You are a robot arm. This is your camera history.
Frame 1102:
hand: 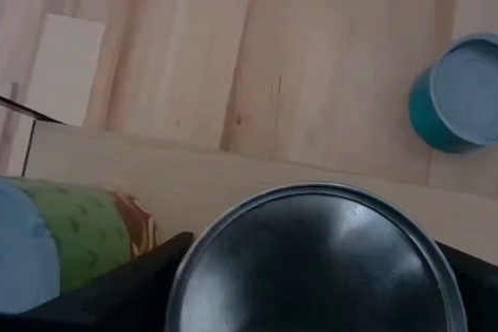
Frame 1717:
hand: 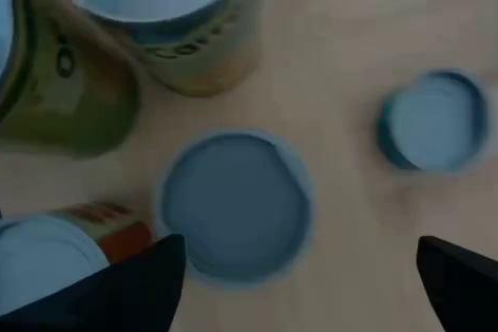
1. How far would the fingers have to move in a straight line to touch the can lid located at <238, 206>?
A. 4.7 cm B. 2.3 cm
A.
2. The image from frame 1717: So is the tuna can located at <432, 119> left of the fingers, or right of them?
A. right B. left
A.
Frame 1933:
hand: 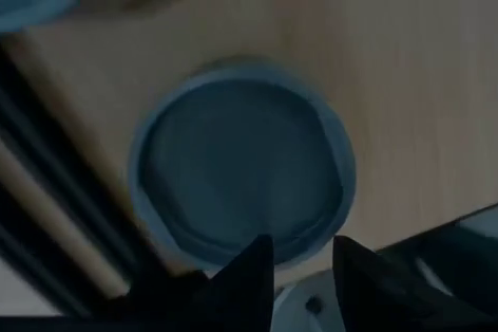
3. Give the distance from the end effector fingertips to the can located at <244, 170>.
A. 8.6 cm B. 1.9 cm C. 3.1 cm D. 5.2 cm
D.
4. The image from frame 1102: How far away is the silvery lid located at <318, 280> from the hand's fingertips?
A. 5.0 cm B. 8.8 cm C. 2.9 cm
C.
